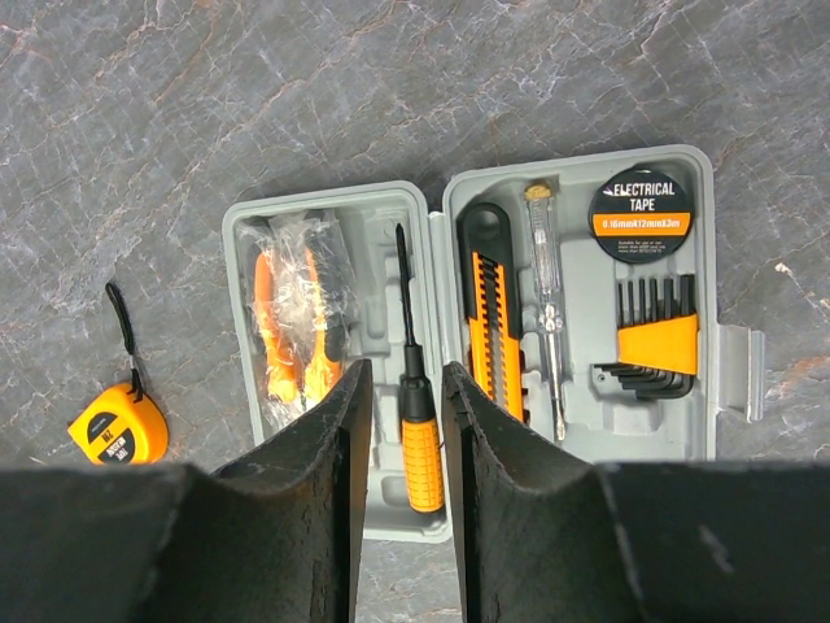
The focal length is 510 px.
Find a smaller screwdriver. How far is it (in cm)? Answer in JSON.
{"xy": [419, 422], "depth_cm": 27.8}
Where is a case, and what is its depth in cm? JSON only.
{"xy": [612, 427], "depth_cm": 25.5}
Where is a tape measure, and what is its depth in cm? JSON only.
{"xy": [122, 428], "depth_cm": 34.0}
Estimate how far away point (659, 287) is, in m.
0.243
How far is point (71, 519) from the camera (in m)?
0.033
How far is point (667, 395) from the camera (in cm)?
24.7
